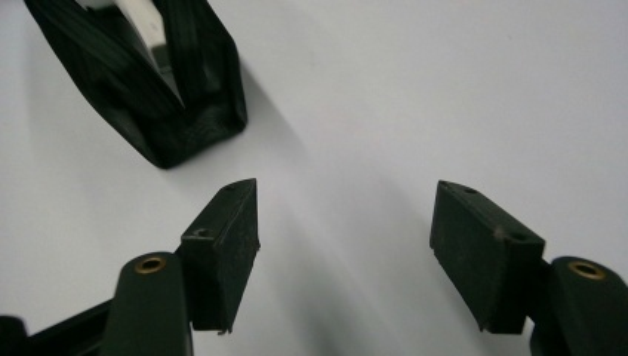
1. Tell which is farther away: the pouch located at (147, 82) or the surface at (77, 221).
surface at (77, 221)
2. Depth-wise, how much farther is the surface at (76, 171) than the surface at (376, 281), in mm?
38
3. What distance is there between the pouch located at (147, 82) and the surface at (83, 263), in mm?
89
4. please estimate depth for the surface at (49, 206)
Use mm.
165
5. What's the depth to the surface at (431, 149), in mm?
174
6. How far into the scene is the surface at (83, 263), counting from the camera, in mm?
147
